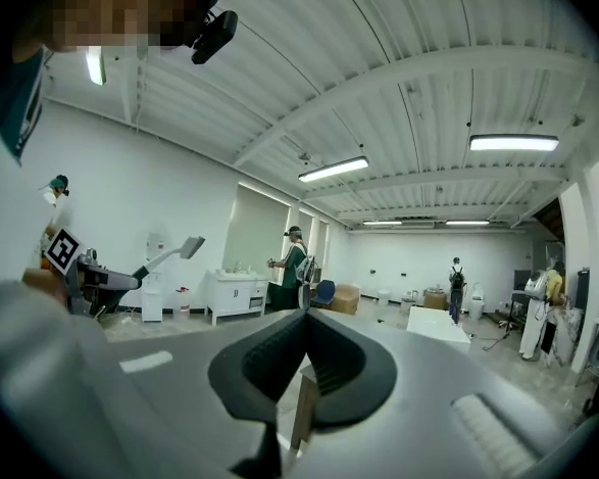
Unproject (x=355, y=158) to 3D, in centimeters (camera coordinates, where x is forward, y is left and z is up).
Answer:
(179.6, -73.1, 105.7)

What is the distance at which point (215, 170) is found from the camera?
2.591m

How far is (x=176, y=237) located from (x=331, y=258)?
4519mm

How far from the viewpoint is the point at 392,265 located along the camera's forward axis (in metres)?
4.899

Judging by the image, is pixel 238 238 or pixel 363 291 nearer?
pixel 238 238

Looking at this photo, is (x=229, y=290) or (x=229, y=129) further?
(x=229, y=290)

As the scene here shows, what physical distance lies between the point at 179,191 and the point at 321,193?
295.1 cm

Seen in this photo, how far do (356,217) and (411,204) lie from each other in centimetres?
170.5

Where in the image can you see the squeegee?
[180, 249]

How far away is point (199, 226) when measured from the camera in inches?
97.24

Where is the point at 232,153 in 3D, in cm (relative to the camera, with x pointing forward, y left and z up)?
(252.7, 127.2, 158.4)

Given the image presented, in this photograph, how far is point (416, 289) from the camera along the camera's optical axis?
4.292m

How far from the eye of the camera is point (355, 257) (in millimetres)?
5684

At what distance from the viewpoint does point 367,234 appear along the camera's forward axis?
5524 millimetres

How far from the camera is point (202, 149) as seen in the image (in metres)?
2.162

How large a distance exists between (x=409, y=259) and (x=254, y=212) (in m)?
5.075

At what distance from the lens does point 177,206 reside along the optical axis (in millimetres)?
2196

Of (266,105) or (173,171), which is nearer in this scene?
(266,105)
